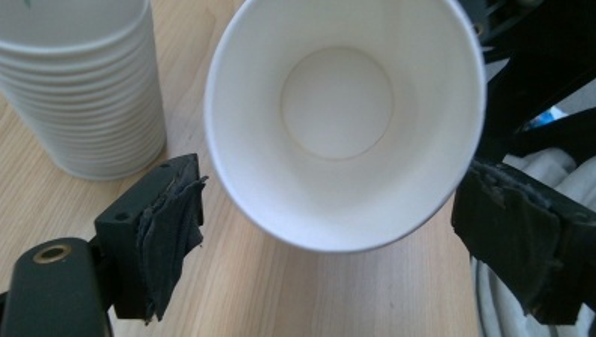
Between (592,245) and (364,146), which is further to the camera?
(364,146)

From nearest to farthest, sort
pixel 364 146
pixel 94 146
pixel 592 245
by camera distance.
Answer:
pixel 592 245 → pixel 364 146 → pixel 94 146

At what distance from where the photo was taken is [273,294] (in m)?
0.195

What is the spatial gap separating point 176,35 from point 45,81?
16.9 centimetres

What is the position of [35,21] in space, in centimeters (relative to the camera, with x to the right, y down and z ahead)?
(-9.1, -5.1, 11.1)

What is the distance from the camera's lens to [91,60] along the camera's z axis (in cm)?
13.0

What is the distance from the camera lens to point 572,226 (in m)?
0.063

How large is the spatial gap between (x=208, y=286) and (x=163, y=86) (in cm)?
15.4

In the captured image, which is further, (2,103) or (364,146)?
(2,103)

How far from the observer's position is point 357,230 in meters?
0.083

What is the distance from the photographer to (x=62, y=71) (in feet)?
0.418

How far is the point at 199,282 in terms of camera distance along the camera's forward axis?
188 millimetres

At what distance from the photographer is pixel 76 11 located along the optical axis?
0.115m

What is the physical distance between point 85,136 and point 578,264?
0.638ft

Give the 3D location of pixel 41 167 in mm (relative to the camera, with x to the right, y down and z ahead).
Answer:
(-157, 0, 197)

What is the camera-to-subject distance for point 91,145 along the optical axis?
0.561 feet

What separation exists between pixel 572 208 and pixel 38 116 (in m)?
0.199

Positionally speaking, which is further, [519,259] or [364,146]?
[364,146]

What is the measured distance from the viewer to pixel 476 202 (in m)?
0.086

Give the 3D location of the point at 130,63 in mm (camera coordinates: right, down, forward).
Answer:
(-76, -47, 146)

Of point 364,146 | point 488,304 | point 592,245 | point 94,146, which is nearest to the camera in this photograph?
point 592,245

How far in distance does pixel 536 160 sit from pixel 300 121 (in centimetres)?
27.5

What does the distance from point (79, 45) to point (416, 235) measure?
22.9cm
